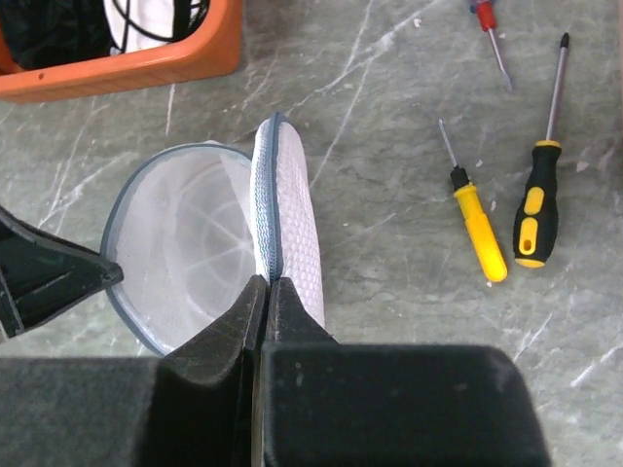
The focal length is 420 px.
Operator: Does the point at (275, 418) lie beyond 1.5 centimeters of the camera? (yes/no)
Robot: Yes
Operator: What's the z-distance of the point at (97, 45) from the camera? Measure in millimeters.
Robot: ~446 millimeters
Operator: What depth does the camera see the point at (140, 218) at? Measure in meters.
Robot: ~0.320 meters
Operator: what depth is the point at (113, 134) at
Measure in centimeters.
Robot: ~48.0 centimeters
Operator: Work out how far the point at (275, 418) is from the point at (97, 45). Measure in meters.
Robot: ~0.524 meters
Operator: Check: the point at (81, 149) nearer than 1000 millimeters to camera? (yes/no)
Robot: Yes
